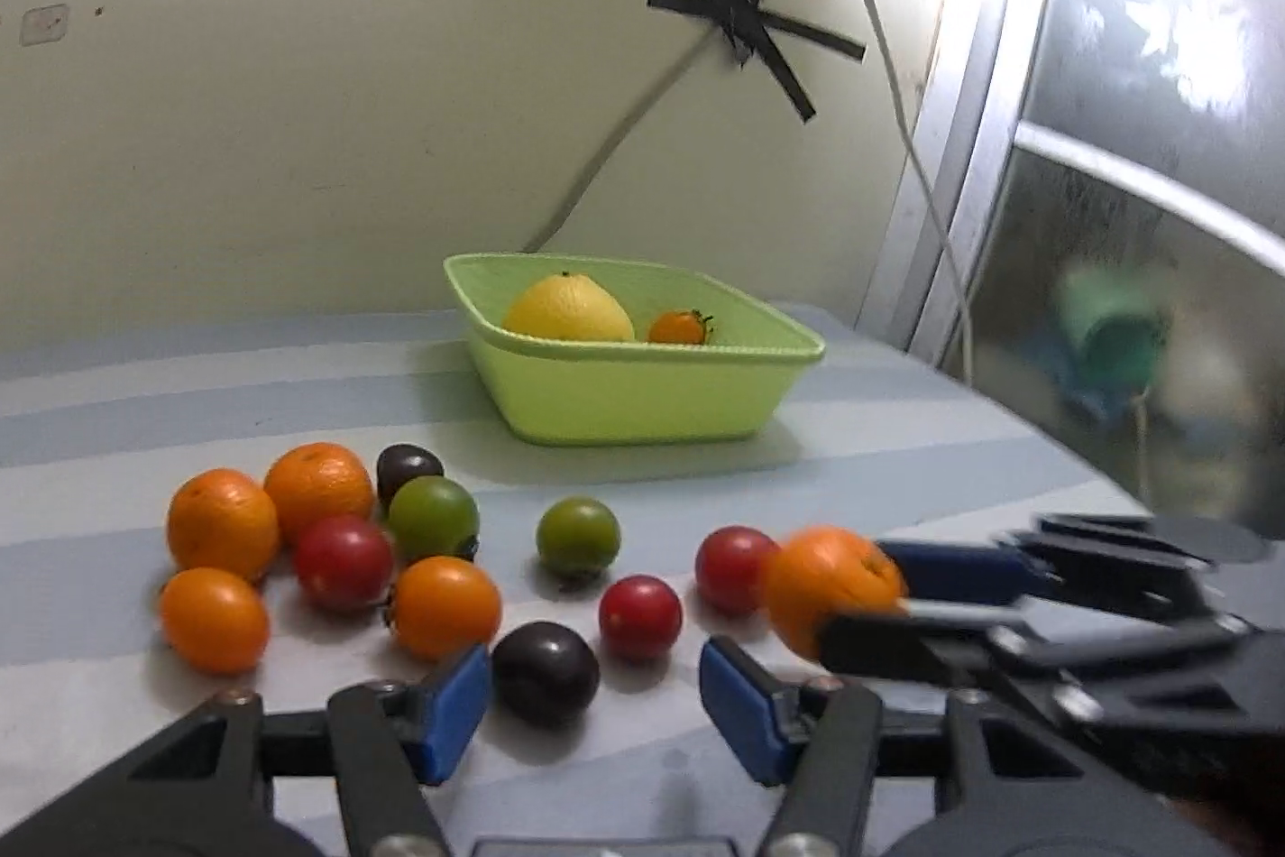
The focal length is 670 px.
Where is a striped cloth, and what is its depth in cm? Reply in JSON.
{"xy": [48, 437], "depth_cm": 23.8}
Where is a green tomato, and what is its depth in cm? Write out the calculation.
Position in the image: (578, 537)
Endpoints: (551, 577), (602, 503)
Span in the image = √((602 - 551)² + (577 - 503)²) = 90 px
Real span ≈ 3.0 cm
Distance = focal length × real span / span in the image = 670 × 3.0 / 90 = 22.3 cm
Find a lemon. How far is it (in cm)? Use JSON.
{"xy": [569, 311], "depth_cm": 29.8}
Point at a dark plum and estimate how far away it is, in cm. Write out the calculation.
Position in the image: (544, 672)
Endpoints: (497, 643), (590, 703)
Span in the image = √((590 - 497)² + (703 - 643)²) = 111 px
Real span ≈ 2.9 cm
Distance = focal length × real span / span in the image = 670 × 2.9 / 111 = 17.5 cm
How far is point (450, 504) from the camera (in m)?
0.21
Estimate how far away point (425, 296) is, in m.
0.46
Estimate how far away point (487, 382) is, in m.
0.30
